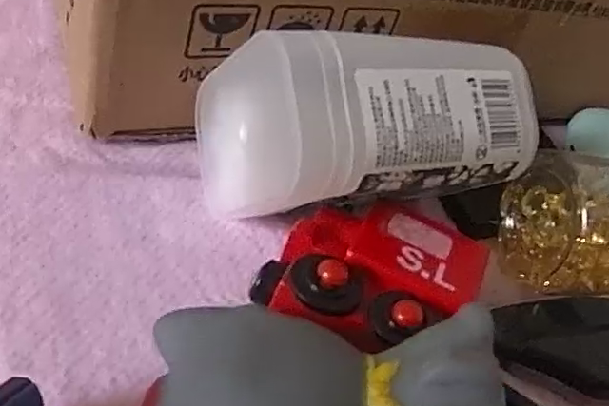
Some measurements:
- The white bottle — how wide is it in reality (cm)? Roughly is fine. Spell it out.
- Four centimetres.
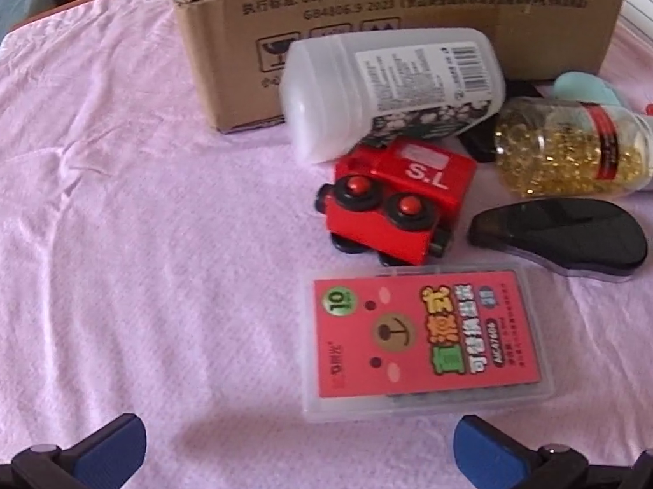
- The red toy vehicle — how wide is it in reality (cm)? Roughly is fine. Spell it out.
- Five centimetres.
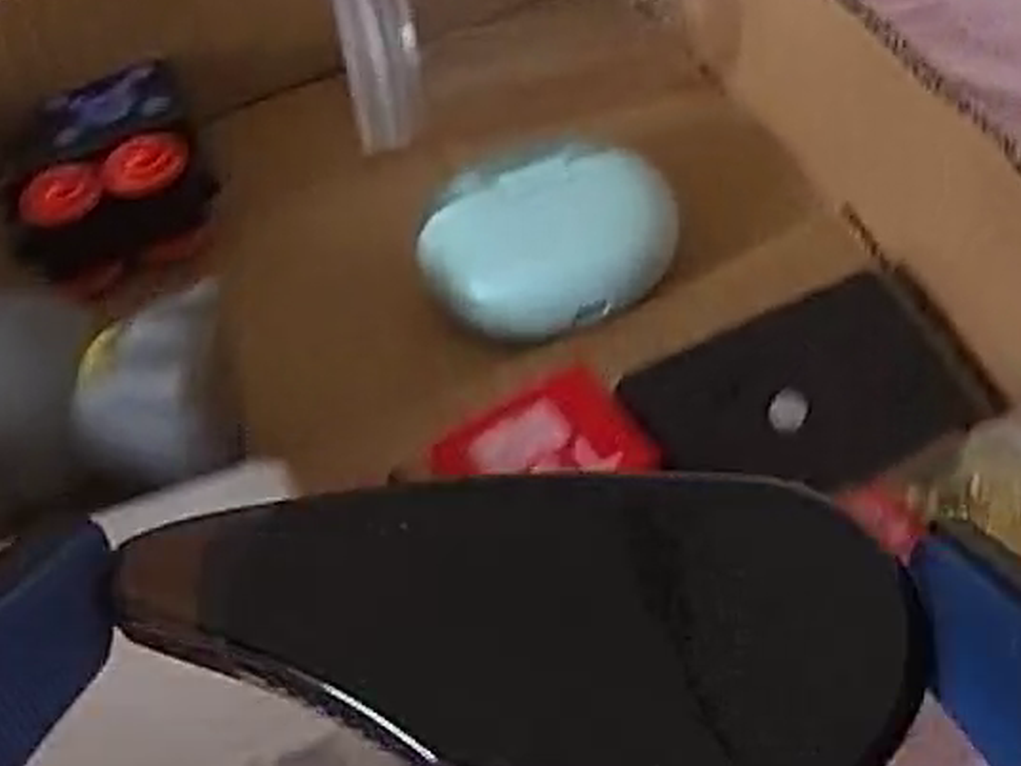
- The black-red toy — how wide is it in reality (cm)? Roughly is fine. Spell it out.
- Five centimetres.
